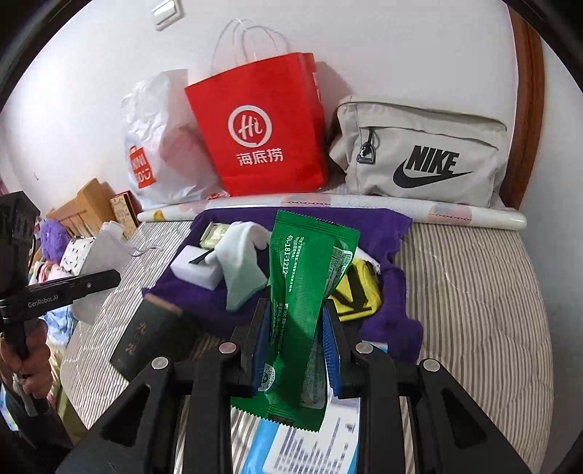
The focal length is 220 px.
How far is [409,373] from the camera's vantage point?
0.217 ft

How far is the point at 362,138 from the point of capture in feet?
1.099

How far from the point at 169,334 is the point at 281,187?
0.337 m

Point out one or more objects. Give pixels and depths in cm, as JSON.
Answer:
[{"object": "grey Nike bag", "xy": [422, 153], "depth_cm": 29.0}, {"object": "green sachet", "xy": [302, 291], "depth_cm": 11.8}, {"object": "rolled sheet", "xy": [400, 209], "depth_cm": 32.1}, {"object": "dark booklet", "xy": [153, 339], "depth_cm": 20.7}]

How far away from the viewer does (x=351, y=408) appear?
0.139 metres

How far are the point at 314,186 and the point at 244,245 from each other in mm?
221

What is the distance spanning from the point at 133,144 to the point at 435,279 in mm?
631

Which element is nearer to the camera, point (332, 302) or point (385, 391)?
point (385, 391)

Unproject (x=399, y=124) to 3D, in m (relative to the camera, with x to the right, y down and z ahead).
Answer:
(0.164, -0.196, 0.291)

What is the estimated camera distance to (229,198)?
423mm

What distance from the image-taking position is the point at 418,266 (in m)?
0.286

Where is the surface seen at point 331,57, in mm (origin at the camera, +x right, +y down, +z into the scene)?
(68, -375, 318)

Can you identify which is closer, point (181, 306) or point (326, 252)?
point (326, 252)

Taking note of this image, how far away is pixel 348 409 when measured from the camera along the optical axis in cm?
13.9

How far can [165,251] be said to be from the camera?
1.353 feet

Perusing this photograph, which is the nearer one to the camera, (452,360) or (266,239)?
(452,360)

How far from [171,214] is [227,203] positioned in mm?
169

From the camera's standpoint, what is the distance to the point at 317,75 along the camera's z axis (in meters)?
0.355
